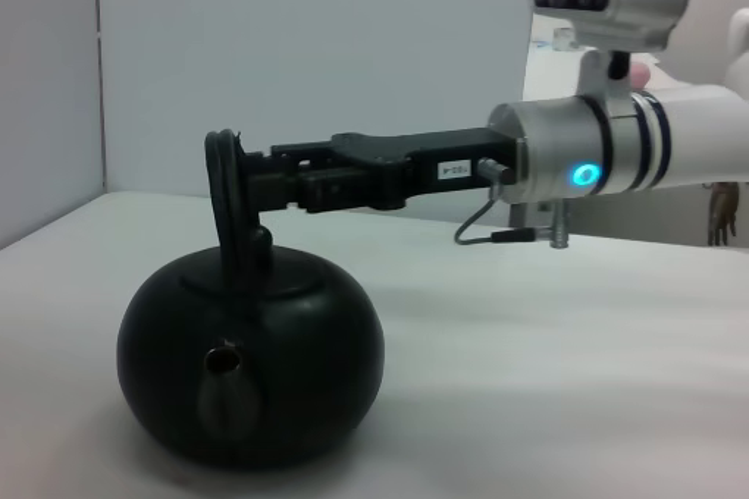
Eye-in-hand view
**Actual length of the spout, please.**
Approximately 4.3 cm.

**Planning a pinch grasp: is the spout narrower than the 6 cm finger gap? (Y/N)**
Y.

